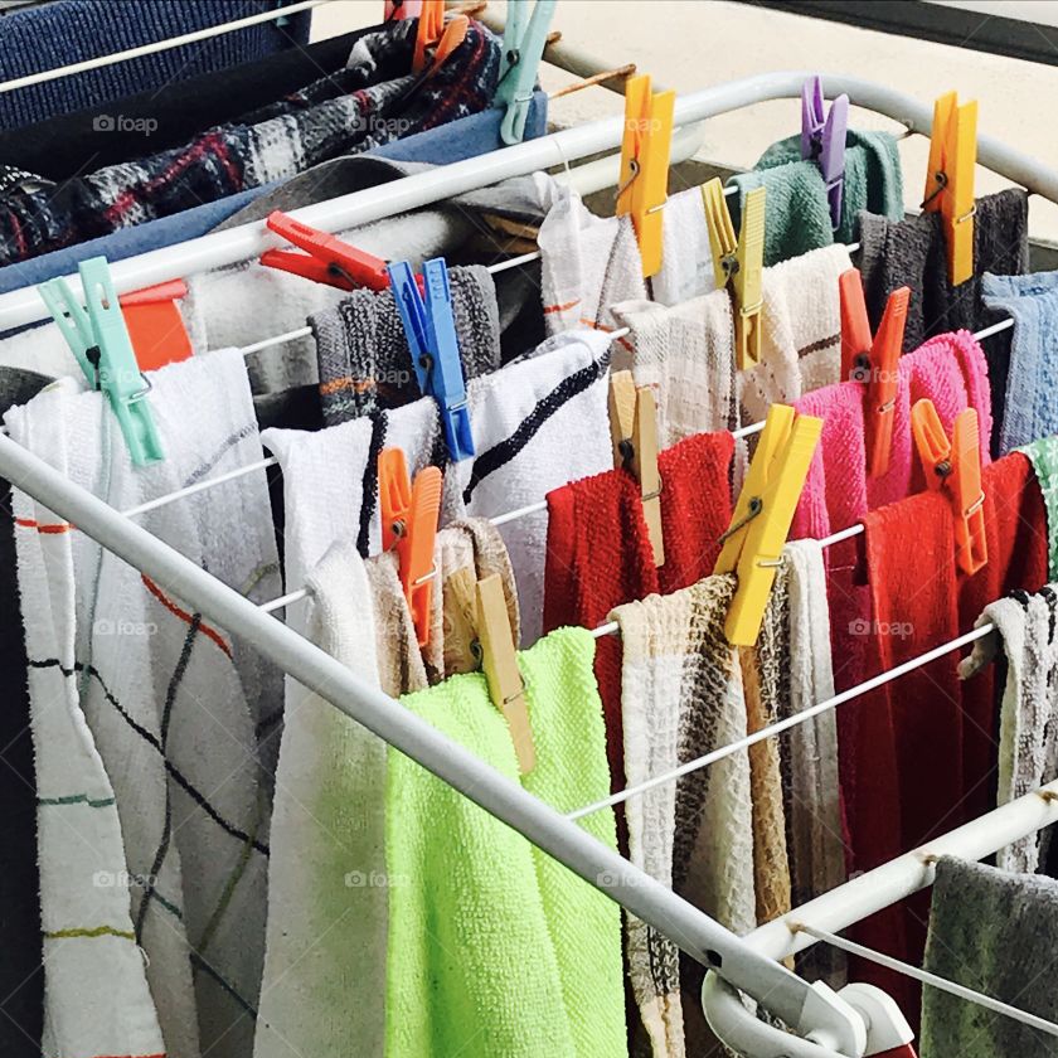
length of the red clothespin at pixel (x=873, y=362): 8cm
max dimension of the blue clothespin at pixel (x=107, y=353): 7cm
object length the clothespin at pixel (x=766, y=517): 8cm
the red towel at pixel (x=625, y=547) camera depth: 100cm
